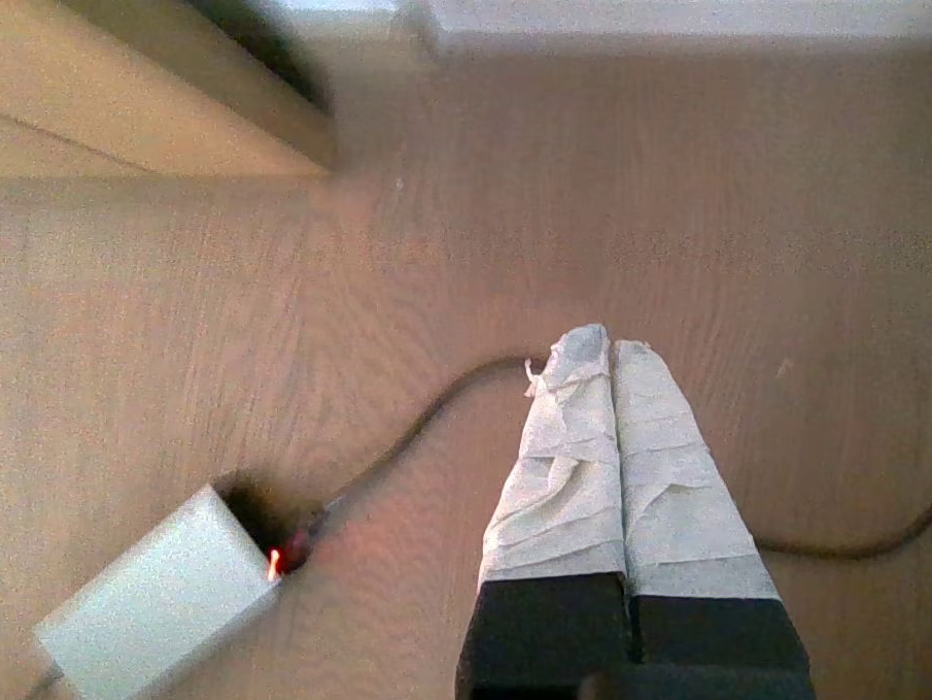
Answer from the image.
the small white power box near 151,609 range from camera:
56.7cm
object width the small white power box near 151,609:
11.0cm
